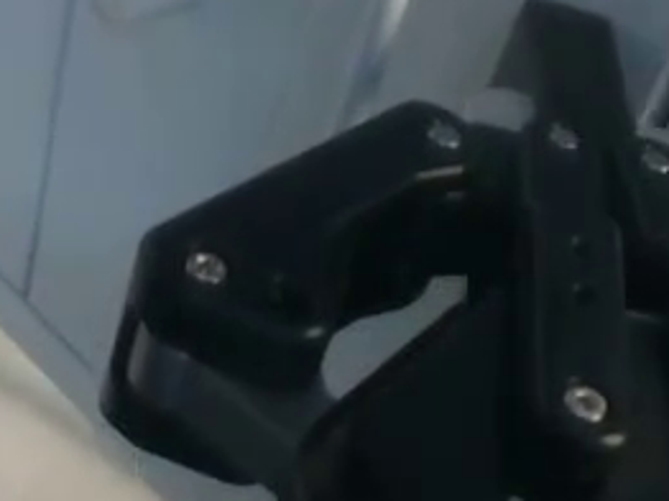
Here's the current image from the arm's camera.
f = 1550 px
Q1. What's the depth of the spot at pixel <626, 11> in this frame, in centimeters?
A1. 25.4 cm

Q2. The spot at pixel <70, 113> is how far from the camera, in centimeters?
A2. 39.0 cm

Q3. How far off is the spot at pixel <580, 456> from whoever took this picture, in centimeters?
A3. 14.7 cm

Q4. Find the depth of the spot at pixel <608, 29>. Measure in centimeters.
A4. 23.8 cm

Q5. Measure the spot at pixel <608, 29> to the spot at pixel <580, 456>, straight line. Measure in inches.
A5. 4.2 in

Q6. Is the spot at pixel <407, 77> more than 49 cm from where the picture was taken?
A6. No

